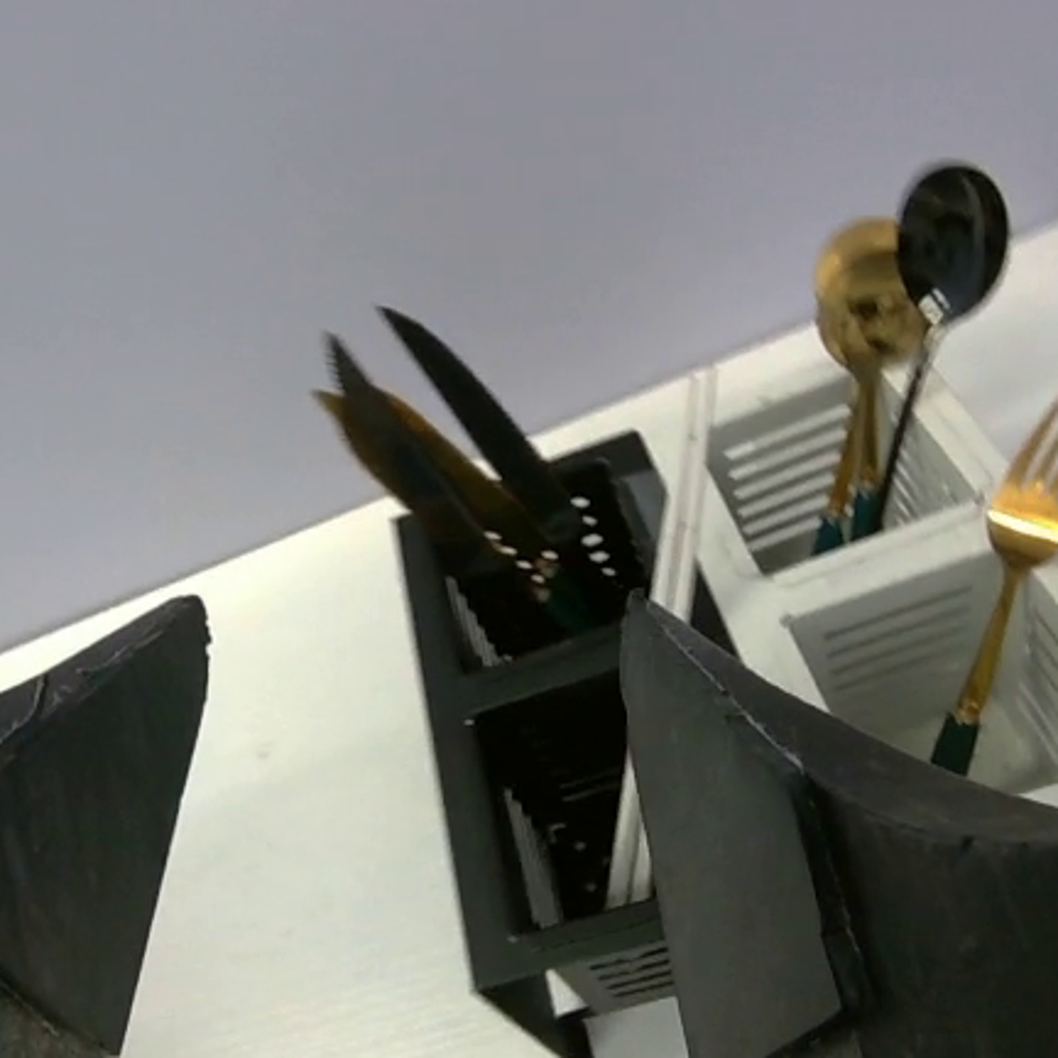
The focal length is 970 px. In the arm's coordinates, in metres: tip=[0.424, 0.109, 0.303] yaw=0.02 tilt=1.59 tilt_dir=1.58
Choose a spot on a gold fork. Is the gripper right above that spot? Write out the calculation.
Gold fork: pixel (1024, 537)
Going straight down, the gripper lands at: (723, 1041)
Gap right in the image ≈ 0.132 m
Gap up in the image ≈ 0.102 m
Image right, in the arm's axes = (cos(yaw), sin(yaw)) = (cos(0.02), sin(0.02)) = (1.000, 0.020)
Image up, in the arm's axes = (-sin(yaw), cos(yaw)) = (-0.020, 1.000)
Move = gap right × image right + gap up × image up = 0.132 × (1.000, 0.020) + 0.102 × (-0.020, 1.000) = (0.130, 0.105) m
Target = tip + move = (0.424, 0.109) + (0.130, 0.105) = (0.554, 0.214) m
Distance to move = √(0.130² + 0.105²) = 0.167 m
Lined up (within 0.02 m)? 0.167 ≥ 0.02, so no
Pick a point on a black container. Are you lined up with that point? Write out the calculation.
Black container: pixel (449, 633)
Going straight down, the gripper lands at: (723, 1041)
Gap right in the image ≈ -0.058 m
Gap up in the image ≈ 0.114 m
Image right, in the arm's axes = (cos(yaw), sin(yaw)) = (cos(0.02), sin(0.02)) = (1.000, 0.020)
Image up, in the arm's axes = (-sin(yaw), cos(yaw)) = (-0.020, 1.000)
Move = gap right × image right + gap up × image up = -0.058 × (1.000, 0.020) + 0.114 × (-0.020, 1.000) = (-0.060, 0.113) m
Target = tip + move = (0.424, 0.109) + (-0.060, 0.113) = (0.364, 0.222) m
Distance to move = √((-0.060)² + 0.113²) = 0.128 m
Lined up (within 0.02 m)? 0.128 ≥ 0.02, so no
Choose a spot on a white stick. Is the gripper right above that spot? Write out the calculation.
White stick: pixel (682, 525)
Going straight down, the gripper lands at: (723, 1041)
Gap right in the image ≈ 0.033 m (measured parallel to the ground, though from here the point appears left of the landing spot)
Gap up in the image ≈ 0.131 m
Image right, in the arm's axes = (cos(yaw), sin(yaw)) = (cos(0.02), sin(0.02)) = (1.000, 0.020)
Image up, in the arm's axes = (-sin(yaw), cos(yaw)) = (-0.020, 1.000)
Move = gap right × image right + gap up × image up = 0.033 × (1.000, 0.020) + 0.131 × (-0.020, 1.000) = (0.030, 0.132) m
Target = tip + move = (0.424, 0.109) + (0.030, 0.132) = (0.454, 0.241) m
Distance to move = √(0.030² + 0.132²) = 0.135 m
Lined up (within 0.02 m)? 0.135 ≥ 0.02, so no
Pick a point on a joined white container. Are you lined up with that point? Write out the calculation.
Joined white container: pixel (890, 633)
Going straight down, the gripper lands at: (723, 1041)
Gap right in the image ≈ 0.090 m
Gap up in the image ≈ 0.097 m
Image right, in the arm's axes = (cos(yaw), sin(yaw)) = (cos(0.02), sin(0.02)) = (1.000, 0.020)
Image up, in the arm's axes = (-sin(yaw), cos(yaw)) = (-0.020, 1.000)
Move = gap right × image right + gap up × image up = 0.090 × (1.000, 0.020) + 0.097 × (-0.020, 1.000) = (0.088, 0.099) m
Target = tip + move = (0.424, 0.109) + (0.088, 0.099) = (0.512, 0.208) m
Distance to move = √(0.088² + 0.099²) = 0.132 m
Lined up (within 0.02 m)? 0.132 ≥ 0.02, so no
